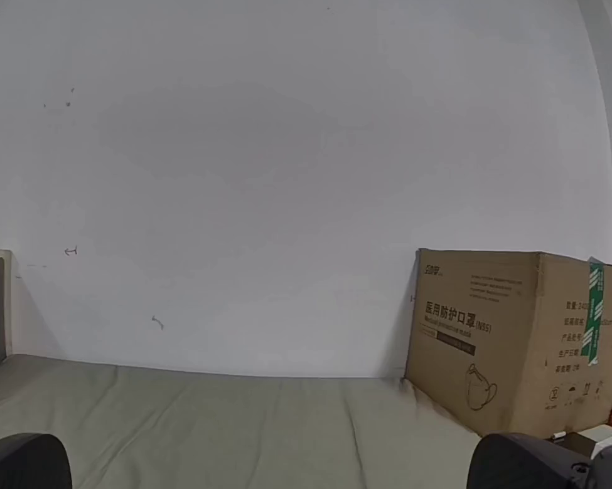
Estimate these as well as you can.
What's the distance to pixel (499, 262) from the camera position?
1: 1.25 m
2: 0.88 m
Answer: 2: 0.88 m
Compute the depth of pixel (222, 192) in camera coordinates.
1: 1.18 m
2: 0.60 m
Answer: 1: 1.18 m
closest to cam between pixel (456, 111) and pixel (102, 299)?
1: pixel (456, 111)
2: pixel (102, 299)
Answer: 2: pixel (102, 299)
